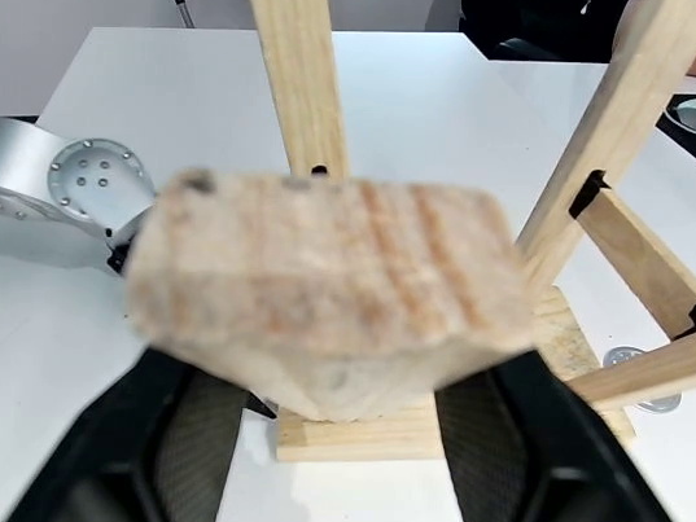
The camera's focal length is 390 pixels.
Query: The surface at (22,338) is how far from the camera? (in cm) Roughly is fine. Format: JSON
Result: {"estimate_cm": 28}
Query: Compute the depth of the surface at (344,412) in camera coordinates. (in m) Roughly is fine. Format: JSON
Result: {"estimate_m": 0.08}
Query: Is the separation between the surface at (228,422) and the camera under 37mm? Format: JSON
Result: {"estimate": false}
